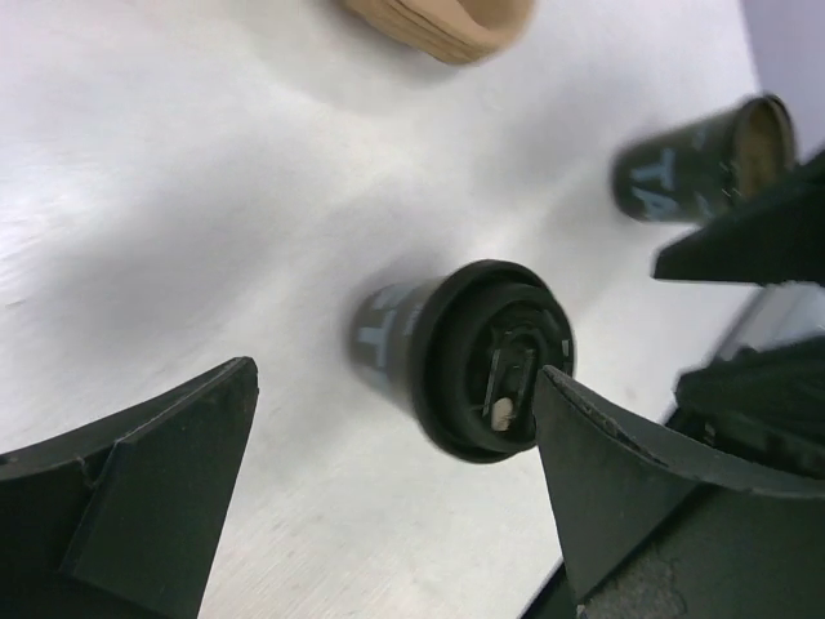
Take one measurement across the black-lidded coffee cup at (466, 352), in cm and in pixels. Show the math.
Physical size: about 8.5 cm
Endpoints: (412, 413), (536, 276)
Apparent size = sqrt((536 - 412)^2 + (413 - 276)^2) = 185 px
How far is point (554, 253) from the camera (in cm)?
37.2
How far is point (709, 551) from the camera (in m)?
0.060
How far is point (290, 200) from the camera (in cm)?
26.9
